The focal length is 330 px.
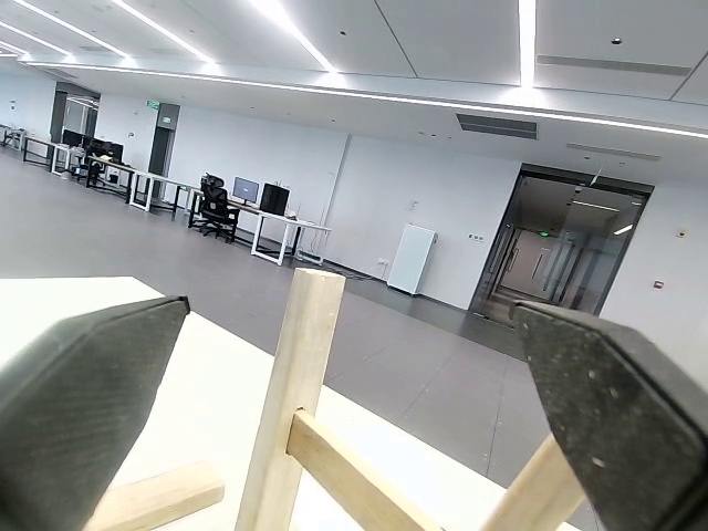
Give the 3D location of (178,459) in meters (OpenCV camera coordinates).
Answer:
(-0.168, 0.169, 0.325)

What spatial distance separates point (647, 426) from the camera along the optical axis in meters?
0.052

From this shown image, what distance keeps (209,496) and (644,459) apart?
303 mm

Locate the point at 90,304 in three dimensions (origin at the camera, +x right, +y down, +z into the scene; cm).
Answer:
(-45.0, 3.3, 57.6)

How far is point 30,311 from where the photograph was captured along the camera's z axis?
49.8 centimetres

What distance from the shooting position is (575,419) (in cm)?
6.9

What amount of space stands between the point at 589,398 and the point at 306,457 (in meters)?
0.152

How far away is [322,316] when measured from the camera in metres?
0.191

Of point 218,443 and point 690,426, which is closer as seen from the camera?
point 690,426

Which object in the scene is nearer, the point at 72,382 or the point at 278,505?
the point at 72,382

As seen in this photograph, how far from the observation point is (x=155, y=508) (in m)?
0.229

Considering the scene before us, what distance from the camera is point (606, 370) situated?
0.060m

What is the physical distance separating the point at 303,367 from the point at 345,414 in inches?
13.26

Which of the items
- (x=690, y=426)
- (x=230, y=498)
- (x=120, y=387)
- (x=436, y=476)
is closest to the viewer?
(x=690, y=426)

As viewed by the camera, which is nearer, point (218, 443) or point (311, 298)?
point (311, 298)

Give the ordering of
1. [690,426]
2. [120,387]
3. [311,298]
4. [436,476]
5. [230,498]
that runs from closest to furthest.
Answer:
[690,426] → [120,387] → [311,298] → [230,498] → [436,476]

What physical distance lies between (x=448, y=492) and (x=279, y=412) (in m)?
0.310

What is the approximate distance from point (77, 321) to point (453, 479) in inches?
18.42

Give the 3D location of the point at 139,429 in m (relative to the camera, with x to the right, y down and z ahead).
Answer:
(-0.049, 0.033, 0.077)

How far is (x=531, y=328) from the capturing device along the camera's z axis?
0.278ft

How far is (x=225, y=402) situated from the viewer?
0.437 m

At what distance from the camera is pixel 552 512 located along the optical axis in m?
0.144

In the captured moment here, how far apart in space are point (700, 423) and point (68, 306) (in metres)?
0.718
